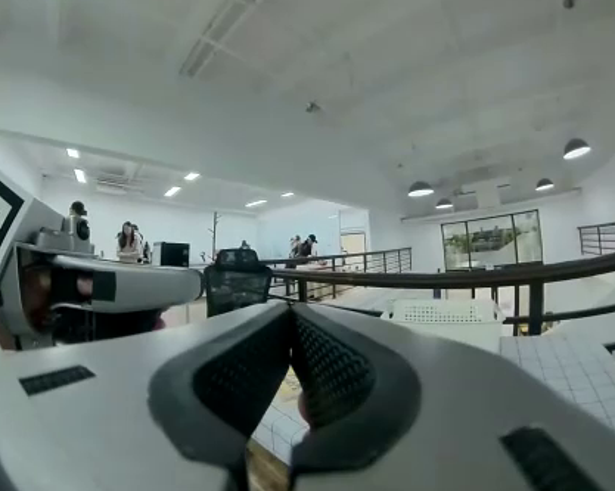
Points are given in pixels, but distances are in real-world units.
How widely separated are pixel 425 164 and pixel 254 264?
576.3 cm

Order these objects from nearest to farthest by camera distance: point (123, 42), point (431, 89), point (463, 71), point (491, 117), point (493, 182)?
point (123, 42)
point (463, 71)
point (431, 89)
point (491, 117)
point (493, 182)

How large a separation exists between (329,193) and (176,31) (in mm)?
3737

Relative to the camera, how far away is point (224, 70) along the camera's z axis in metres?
2.261

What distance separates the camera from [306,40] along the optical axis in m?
1.933

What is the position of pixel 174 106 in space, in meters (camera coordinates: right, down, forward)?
(-1.658, -1.650, 2.093)

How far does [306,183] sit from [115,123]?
3.080 meters

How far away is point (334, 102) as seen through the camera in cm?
322.8

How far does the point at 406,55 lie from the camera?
7.076 feet

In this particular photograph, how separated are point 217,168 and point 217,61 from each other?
4.827 feet

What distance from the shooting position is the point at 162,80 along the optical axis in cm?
189.6

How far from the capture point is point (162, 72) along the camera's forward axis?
6.134 feet

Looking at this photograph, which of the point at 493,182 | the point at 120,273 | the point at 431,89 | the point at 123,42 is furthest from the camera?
the point at 493,182

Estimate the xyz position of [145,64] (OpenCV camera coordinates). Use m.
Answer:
(-1.996, -2.103, 1.689)

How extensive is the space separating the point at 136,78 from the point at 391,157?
5523 mm

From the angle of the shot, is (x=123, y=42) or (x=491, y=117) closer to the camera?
(x=123, y=42)

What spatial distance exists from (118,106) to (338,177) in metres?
4.010

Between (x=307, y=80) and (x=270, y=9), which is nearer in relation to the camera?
(x=270, y=9)

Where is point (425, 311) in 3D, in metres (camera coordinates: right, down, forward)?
(0.449, 0.267, 0.814)

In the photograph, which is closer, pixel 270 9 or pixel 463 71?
pixel 270 9

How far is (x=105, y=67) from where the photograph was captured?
1.388 meters

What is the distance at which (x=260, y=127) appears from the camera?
3.015 metres

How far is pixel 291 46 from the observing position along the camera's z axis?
201.1cm
